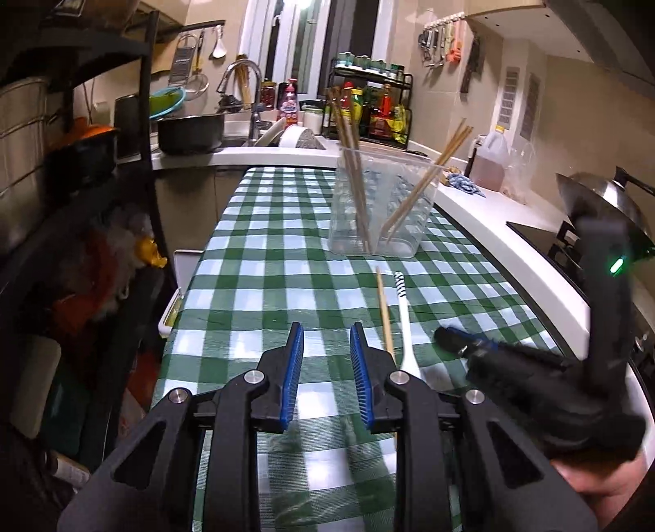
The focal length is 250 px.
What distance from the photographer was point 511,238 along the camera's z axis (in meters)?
0.394

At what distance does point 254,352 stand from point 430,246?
13.44 inches

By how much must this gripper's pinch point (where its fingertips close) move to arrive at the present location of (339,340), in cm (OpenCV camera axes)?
(1.1, 3.8, 10.8)

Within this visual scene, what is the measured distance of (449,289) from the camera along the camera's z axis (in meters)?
0.326

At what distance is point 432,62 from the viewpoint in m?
0.773

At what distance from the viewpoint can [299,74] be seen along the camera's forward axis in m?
1.041

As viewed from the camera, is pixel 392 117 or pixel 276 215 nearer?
pixel 276 215

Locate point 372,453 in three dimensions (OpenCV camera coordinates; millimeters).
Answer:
(33, 140, 148)

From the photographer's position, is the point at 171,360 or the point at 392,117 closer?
the point at 171,360

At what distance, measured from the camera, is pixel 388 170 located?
296mm

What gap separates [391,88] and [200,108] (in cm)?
96.0

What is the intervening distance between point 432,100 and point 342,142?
3.002 feet

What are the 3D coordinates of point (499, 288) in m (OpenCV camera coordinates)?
(0.282, 0.036, 0.344)

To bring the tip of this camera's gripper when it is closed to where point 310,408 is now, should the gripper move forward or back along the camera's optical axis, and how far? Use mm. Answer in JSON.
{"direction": "forward", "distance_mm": 47}

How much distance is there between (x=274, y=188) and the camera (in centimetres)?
56.2

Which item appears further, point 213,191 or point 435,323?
point 213,191

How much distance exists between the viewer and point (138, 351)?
55.5 cm

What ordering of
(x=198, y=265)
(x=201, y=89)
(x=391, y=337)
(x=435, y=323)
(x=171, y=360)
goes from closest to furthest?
(x=171, y=360), (x=391, y=337), (x=435, y=323), (x=198, y=265), (x=201, y=89)

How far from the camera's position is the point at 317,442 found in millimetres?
154

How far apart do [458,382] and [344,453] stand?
13.1cm

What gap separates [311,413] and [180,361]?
0.409ft

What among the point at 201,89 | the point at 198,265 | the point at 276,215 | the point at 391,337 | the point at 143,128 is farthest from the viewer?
the point at 201,89

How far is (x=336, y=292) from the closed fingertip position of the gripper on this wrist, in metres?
0.164

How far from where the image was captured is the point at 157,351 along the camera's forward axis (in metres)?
0.668

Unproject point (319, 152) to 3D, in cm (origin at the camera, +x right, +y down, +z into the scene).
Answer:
(-2.9, -35.8, 73.7)

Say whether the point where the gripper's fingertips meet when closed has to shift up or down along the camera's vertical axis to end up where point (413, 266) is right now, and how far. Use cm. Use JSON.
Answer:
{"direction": "up", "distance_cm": 3.5}

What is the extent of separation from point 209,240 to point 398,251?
0.288 m
